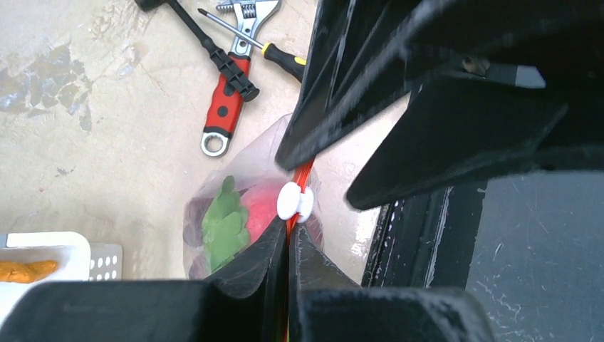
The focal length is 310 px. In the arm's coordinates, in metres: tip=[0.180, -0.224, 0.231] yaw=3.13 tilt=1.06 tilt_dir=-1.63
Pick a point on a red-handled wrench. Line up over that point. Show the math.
Red-handled wrench: pixel (223, 117)
Spot straight below the gripper: (284, 234)
Gap right in the image ≈ -0.076 m
Gap up in the image ≈ 0.136 m
Image right, in the arm's axes = (cos(yaw), sin(yaw)) = (cos(3.13), sin(3.13)) = (-1.000, 0.012)
Image up, in the arm's axes = (-sin(yaw), cos(yaw)) = (-0.012, -1.000)
Move = gap right × image right + gap up × image up = -0.076 × (-1.000, 0.012) + 0.136 × (-0.012, -1.000) = (0.074, -0.137) m
New position = tip + move = (0.180, -0.224) + (0.074, -0.137) = (0.254, -0.361) m
Distance to move = √(0.074² + (-0.137)²) = 0.156 m
Lined up to begin with (within 0.02 m)? 0.156 ≥ 0.02, so no
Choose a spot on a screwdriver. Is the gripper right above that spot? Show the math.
Screwdriver: pixel (292, 63)
Spot straight below the gripper: (284, 234)
Gap right in the image ≈ 0.006 m
Gap up in the image ≈ 0.207 m
Image right, in the arm's axes = (cos(yaw), sin(yaw)) = (cos(3.13), sin(3.13)) = (-1.000, 0.012)
Image up, in the arm's axes = (-sin(yaw), cos(yaw)) = (-0.012, -1.000)
Move = gap right × image right + gap up × image up = 0.006 × (-1.000, 0.012) + 0.207 × (-0.012, -1.000) = (-0.008, -0.207) m
New position = tip + move = (0.180, -0.224) + (-0.008, -0.207) = (0.172, -0.431) m
Distance to move = √((-0.008)² + (-0.207)²) = 0.207 m
Lined up (within 0.02 m)? 0.207 ≥ 0.02, so no
